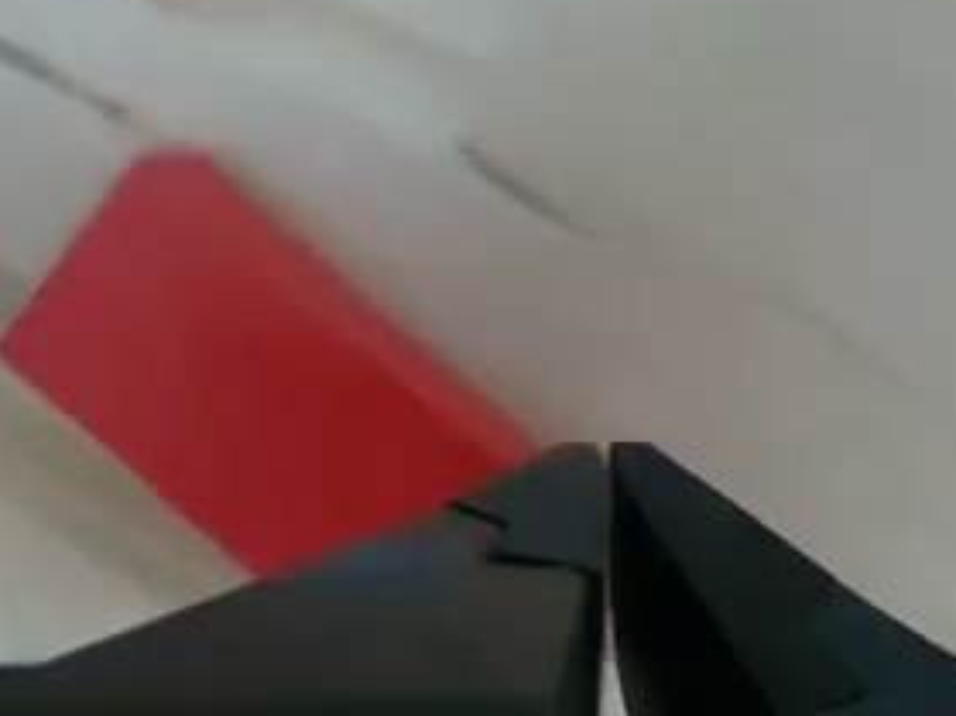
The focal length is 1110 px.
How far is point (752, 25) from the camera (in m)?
0.125
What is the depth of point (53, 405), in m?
0.142
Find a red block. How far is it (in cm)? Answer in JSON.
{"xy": [306, 433], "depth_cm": 12.7}
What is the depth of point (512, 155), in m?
0.130
